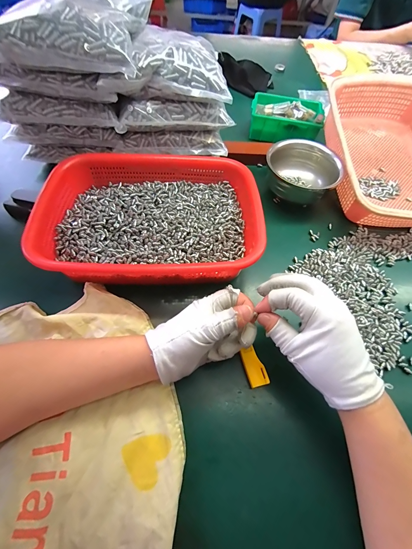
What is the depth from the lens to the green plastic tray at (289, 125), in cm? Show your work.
Opposite edges: (251, 115), (323, 123)
Actual size parallel to the image plane ≈ 15.5 cm
Apparent size = √((323 - 251)² + (123 - 115)²) = 72 px
Focal length ≈ 240 px
Depth = focal length · actual size / apparent size = 240 · 15.5 / 72 = 51.7 cm
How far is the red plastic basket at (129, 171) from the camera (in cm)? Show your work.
Opposite edges: (21, 237), (266, 235)
Actual size parallel to the image plane ≈ 35.0 cm
Apparent size = √((266 - 21)² + (237 - 235)²) = 245 px
Depth = focal length · actual size / apparent size = 240 · 35.0 / 245 = 34.3 cm
